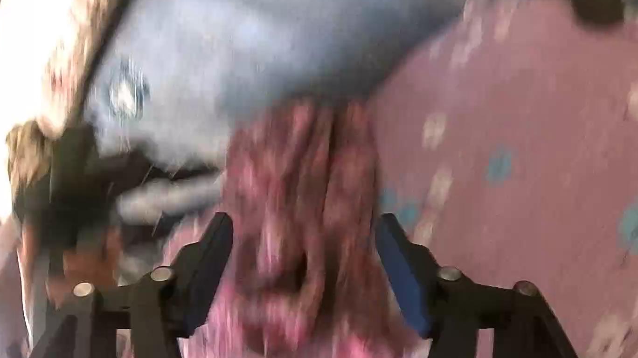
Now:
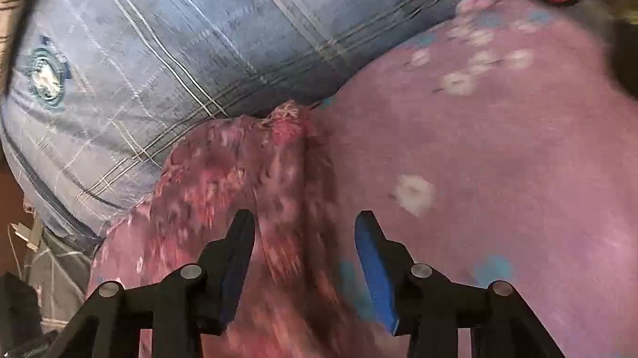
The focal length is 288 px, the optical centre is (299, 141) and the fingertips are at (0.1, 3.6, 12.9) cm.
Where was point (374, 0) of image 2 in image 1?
[394, 16]
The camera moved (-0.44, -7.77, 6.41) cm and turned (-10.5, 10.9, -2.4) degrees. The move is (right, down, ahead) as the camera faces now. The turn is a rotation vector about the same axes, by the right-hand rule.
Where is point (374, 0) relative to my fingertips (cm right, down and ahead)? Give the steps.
In image 1: (394, 16)
Lens distortion: significant, but it mostly cancels in the depth
Corrected for the turn = (394, 16) rotated by (10.5, -10.9, 2.4) degrees = (349, -42)
Shift in y = -42 − 0 = -42 px
Pixels from centre = -42 − 141 = -183 px
Depth = (focal length × move down − pixels from centre × move ahead) / shift = (288 × (-7.77) − (-183) × 6.41) / (-42) = (-2237.76 − (-1173.03)) / (-42) = -1064.73 / (-42) = 25.4 cm
Right of the camera ≈ 7.5 cm
Down from the camera ≈ -13.9 cm
Offset = (right, down, depth) − fingertips = (7.5, -13.9, 25.4) − (0.1, 3.6, 12.9) = (7.4, -17.5, 12.5) cm
Between the fingers? no
